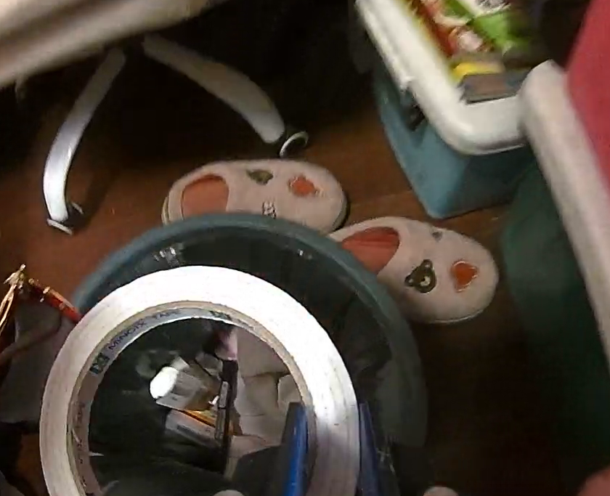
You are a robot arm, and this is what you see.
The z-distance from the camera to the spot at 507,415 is 50.4 centimetres.
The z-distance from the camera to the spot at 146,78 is 76.5 centimetres.
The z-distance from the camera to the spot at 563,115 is 28.1 centimetres.
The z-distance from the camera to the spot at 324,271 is 30.7 centimetres.
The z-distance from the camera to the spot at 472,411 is 51.1 centimetres.
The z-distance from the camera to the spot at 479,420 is 50.6 centimetres.
